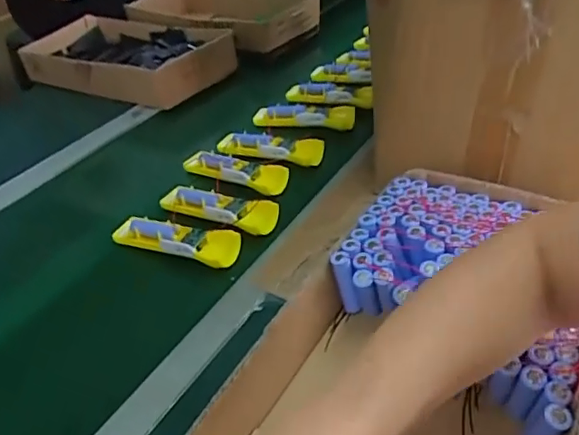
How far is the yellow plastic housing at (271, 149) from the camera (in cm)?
77.7
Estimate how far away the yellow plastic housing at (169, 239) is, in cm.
63.0
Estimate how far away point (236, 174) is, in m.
0.717
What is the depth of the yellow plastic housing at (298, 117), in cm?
82.8
